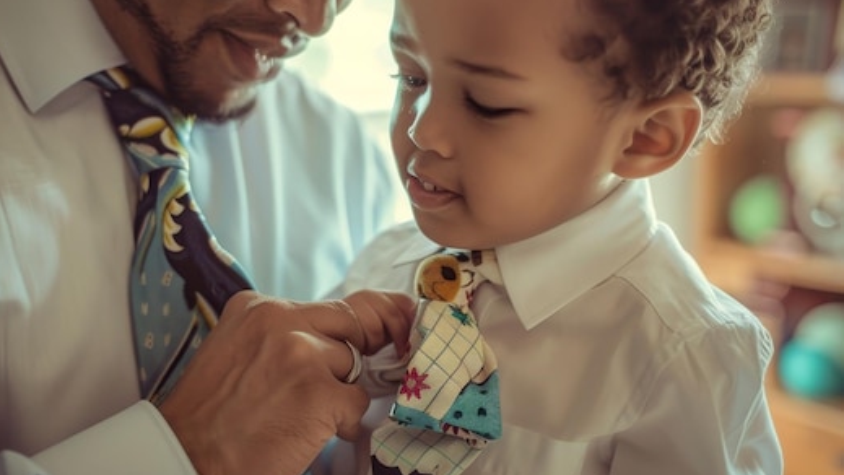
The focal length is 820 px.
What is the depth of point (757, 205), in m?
2.66
